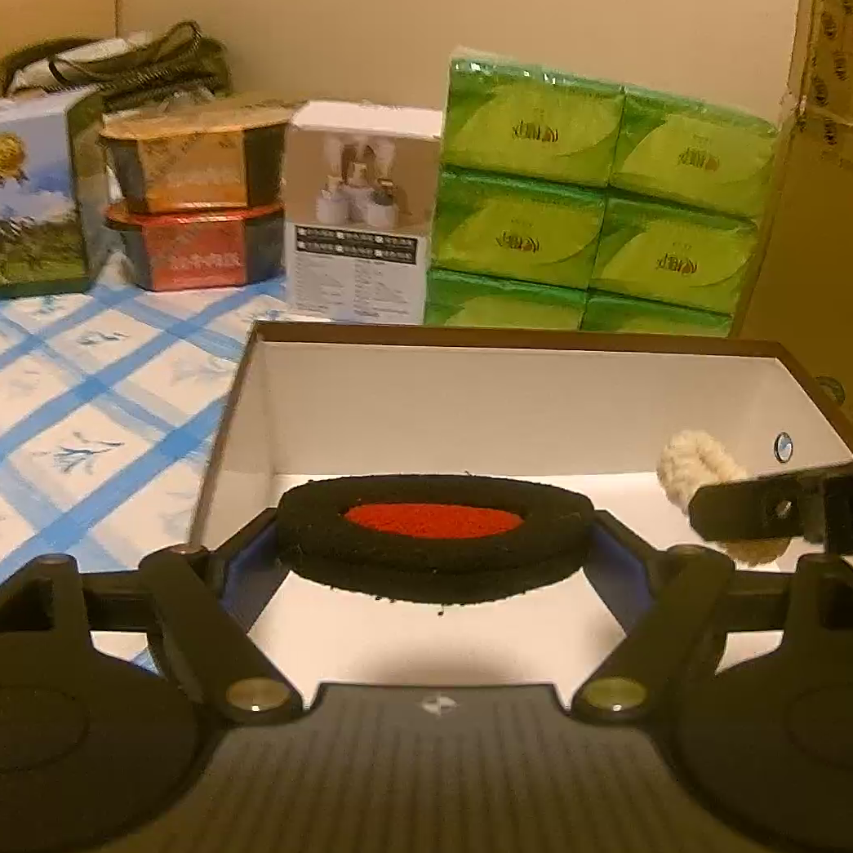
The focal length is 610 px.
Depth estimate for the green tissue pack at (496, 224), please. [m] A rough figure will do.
Somewhere near 0.46 m.
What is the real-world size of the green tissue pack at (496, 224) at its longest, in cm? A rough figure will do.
13 cm or so.
